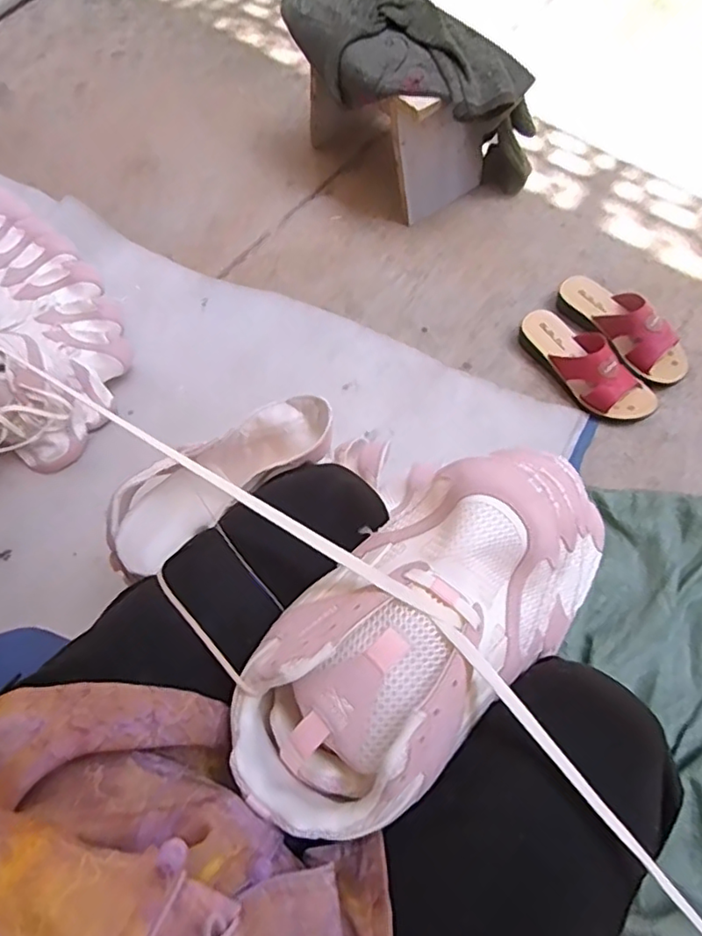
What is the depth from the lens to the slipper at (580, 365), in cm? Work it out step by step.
Edge pixels: (535, 310), (640, 420)
Real span parallel to the image plane: about 22.6 cm
Span in pixels = sqrt((640 - 535)^2 + (420 - 310)^2) = 152 px
Focal length: about 590 px
Depth = focal length * real span / span in pixels = 590 * 22.6 / 152 = 87.7 cm
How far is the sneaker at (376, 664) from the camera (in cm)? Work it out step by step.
Edge pixels: (573, 467), (255, 811)
Real span parallel to the image plane: about 28.7 cm
Span in pixels = sqrt((573 - 255)^2 + (811 - 467)^2) = 468 px
Depth = focal length * real span / span in pixels = 590 * 28.7 / 468 = 36.2 cm
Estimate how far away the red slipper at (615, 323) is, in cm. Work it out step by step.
Edge pixels: (569, 277), (684, 378)
Real span parallel to the image plane: about 23.4 cm
Span in pixels = sqrt((684 - 569)^2 + (378 - 277)^2) = 153 px
Depth = focal length * real span / span in pixels = 590 * 23.4 / 153 = 90.2 cm
